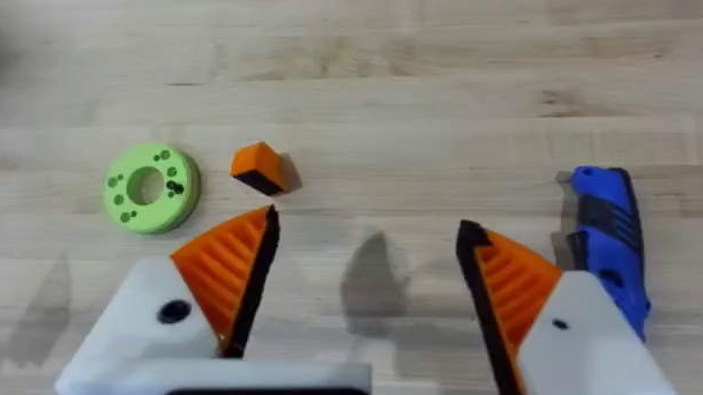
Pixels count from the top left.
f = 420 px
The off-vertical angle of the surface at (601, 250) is 70 deg.
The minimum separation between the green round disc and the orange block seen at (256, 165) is 0.07 m.
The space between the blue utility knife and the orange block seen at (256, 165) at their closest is 0.24 m.
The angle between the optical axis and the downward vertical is 14 deg.
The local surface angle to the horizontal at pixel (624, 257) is 6 deg.
